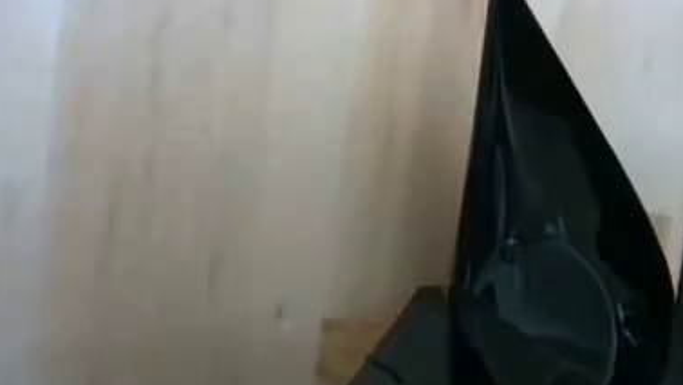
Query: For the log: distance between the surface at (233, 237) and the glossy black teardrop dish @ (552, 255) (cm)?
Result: 6.0 centimetres.
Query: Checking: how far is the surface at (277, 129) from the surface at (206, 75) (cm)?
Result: 1.6 centimetres.
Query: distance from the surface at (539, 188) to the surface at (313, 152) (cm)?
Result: 4.4 centimetres.
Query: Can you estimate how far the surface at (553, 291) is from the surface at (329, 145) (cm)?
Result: 5.2 centimetres.
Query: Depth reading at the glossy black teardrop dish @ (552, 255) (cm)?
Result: 10.8 centimetres.
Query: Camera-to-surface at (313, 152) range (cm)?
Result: 11.7 centimetres.
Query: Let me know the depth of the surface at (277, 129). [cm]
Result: 11.4 centimetres.
